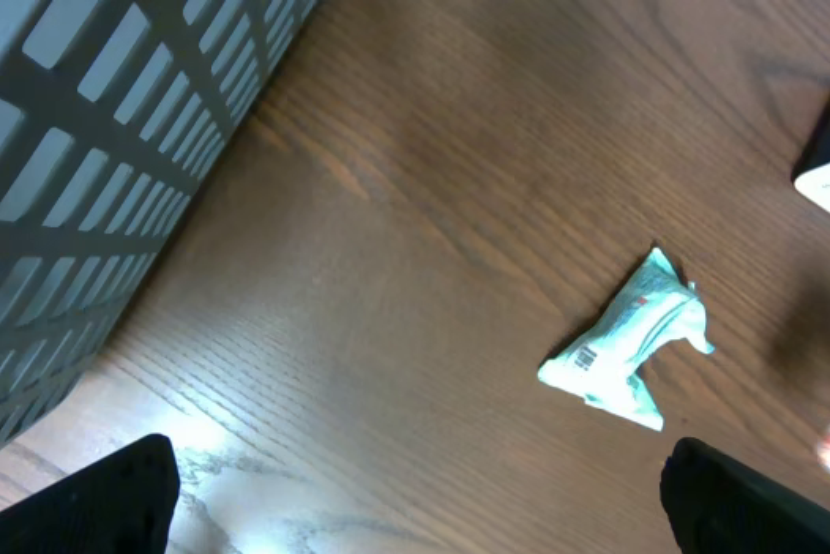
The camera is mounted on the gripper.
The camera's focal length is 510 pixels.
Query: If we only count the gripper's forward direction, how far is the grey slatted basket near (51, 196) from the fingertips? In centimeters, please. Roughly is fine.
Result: Estimated 7 cm.
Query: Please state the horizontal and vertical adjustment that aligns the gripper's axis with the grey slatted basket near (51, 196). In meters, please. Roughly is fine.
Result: The alignment correction needed for the grey slatted basket near (51, 196) in the tool frame is 0.10 m to the left and 0.03 m up.
